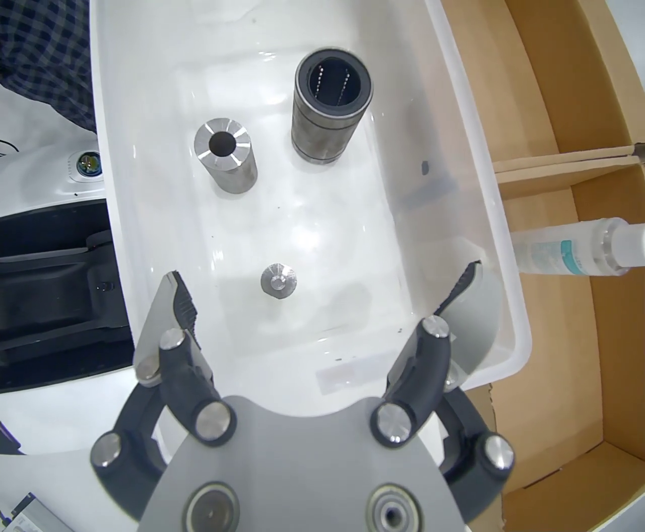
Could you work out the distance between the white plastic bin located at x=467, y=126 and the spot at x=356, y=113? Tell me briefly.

From the white plastic bin located at x=467, y=126 to the spot at x=356, y=113 it is 6.6 cm.

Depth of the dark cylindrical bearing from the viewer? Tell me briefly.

Looking through the camera, the dark cylindrical bearing is about 14.8 cm away.

